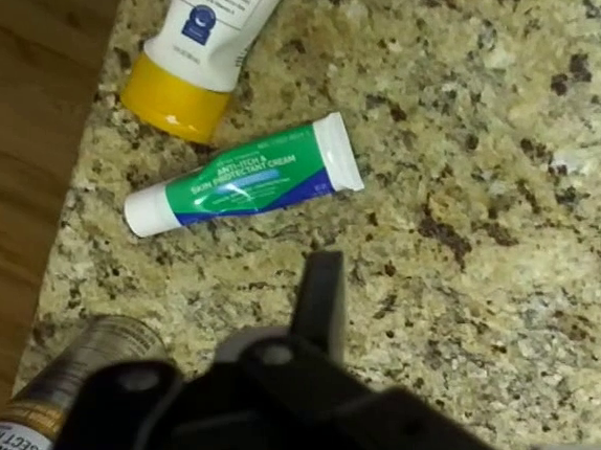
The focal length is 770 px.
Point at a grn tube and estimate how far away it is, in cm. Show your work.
Position in the image: (291, 166)
Opposite edges: (127, 220), (351, 150)
Apparent size = √((351 - 127)² + (220 - 150)²) = 235 px
Physical size ≈ 11.5 cm
Distance = focal length × physical size / apparent size = 770 × 11.5 / 235 = 37.7 cm
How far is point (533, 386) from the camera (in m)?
0.39
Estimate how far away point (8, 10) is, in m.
1.28
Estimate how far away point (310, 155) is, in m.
0.36
